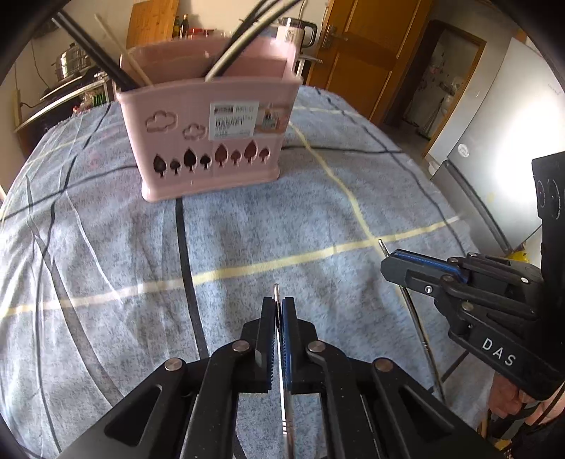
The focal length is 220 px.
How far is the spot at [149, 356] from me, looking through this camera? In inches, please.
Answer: around 4.4 inches
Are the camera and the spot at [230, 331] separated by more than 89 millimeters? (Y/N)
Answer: Y
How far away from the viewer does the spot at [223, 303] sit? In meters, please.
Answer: around 0.142 meters
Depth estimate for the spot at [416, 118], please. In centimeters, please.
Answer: around 249.4 centimeters
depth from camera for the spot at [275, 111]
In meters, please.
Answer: around 0.155 meters
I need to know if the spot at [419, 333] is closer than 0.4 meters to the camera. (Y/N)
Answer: Y
